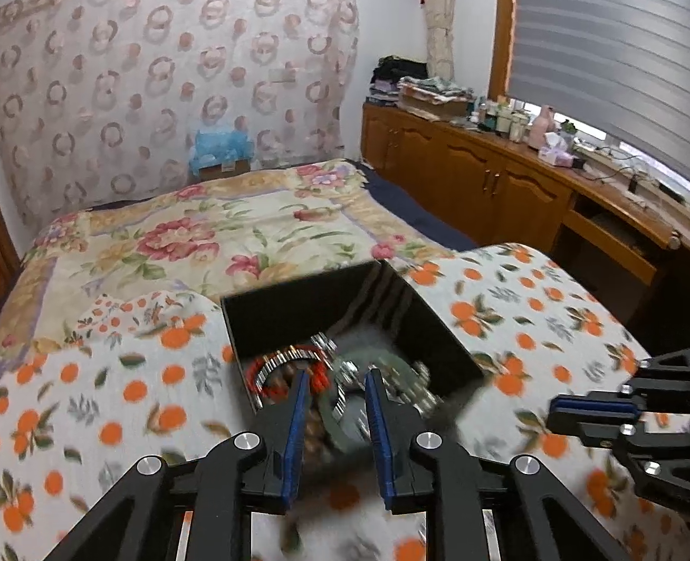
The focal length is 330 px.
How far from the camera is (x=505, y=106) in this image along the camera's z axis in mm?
1500

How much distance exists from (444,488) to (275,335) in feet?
0.635

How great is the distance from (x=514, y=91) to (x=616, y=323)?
181.1 cm

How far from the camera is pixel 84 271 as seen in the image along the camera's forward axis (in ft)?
2.462

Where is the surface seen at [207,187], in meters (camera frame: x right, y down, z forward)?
(-0.556, -0.383, 1.197)

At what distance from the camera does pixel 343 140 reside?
7.023 feet

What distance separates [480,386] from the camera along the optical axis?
16.8cm

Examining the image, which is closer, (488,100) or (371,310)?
(371,310)

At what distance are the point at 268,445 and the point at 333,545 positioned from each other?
0.121 m

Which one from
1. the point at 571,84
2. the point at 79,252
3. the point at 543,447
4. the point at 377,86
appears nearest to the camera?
the point at 543,447

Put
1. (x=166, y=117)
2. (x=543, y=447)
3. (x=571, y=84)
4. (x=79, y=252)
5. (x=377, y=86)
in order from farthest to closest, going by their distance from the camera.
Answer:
(x=377, y=86)
(x=166, y=117)
(x=571, y=84)
(x=79, y=252)
(x=543, y=447)

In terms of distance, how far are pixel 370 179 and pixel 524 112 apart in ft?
3.301

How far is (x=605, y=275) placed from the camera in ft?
3.880

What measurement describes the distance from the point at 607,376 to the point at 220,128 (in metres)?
2.065

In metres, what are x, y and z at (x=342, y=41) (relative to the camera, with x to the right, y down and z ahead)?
(-0.007, -1.538, 1.676)

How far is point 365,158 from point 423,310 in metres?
2.225

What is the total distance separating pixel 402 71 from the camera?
5.704ft

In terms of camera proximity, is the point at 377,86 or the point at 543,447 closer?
the point at 543,447

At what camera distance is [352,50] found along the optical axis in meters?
1.743

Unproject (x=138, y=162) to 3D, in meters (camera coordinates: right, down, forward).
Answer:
(-1.212, -0.719, 1.547)

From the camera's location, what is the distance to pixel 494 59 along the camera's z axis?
1.452m

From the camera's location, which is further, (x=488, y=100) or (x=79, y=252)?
(x=488, y=100)

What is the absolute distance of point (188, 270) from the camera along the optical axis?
782 millimetres
